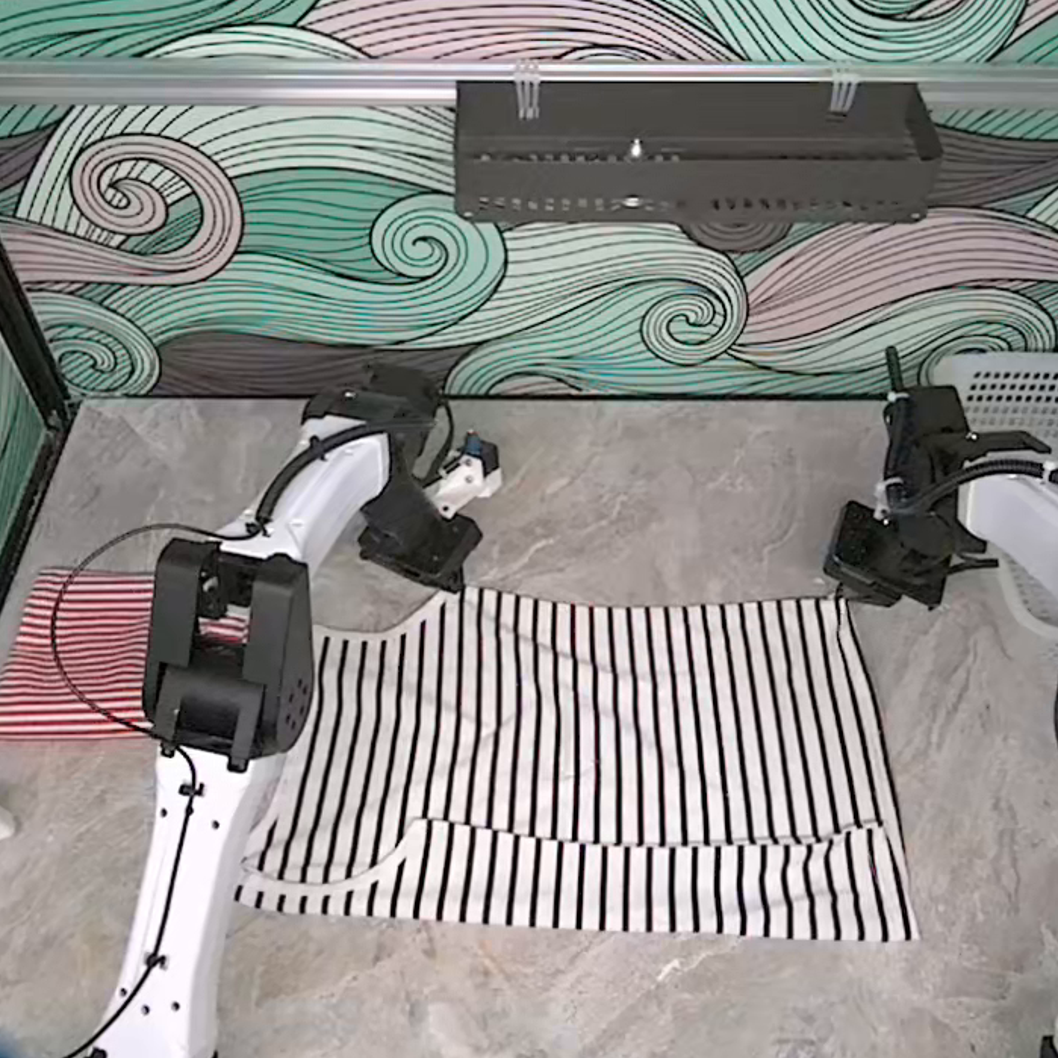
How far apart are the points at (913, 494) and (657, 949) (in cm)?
40.1
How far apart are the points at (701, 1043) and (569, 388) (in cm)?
70.7
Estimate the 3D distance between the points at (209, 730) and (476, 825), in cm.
30.5
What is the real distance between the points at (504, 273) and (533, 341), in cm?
8.4
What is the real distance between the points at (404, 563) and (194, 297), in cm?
39.9
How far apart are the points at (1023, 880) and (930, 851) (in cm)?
7.4
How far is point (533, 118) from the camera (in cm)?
95.7
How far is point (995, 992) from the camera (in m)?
0.833
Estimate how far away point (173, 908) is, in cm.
66.3
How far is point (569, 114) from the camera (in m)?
0.967
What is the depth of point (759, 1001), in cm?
83.0
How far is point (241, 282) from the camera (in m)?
1.162
